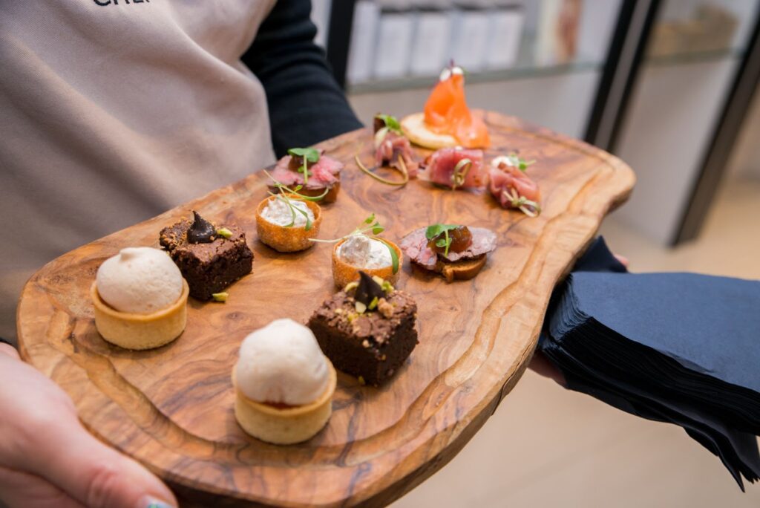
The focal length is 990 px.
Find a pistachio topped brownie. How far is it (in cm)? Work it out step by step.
Pixel: (367, 329)
Edge pixels: (310, 318), (416, 339)
Apparent size = √((416 − 310)² + (339 − 318)²) = 108 px
Physical size ≈ 4.6 cm
Distance = focal length × physical size / apparent size = 990 × 4.6 / 108 = 42.2 cm
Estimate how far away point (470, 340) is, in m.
0.450
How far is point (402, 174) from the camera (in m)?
0.578
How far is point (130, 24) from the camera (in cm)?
46.9
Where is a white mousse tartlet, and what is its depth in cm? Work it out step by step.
Pixel: (283, 383)
Edge pixels: (281, 319), (284, 443)
Apparent size = √((284 − 281)² + (443 − 319)²) = 124 px
Physical size ≈ 4.8 cm
Distance = focal length × physical size / apparent size = 990 × 4.8 / 124 = 38.3 cm
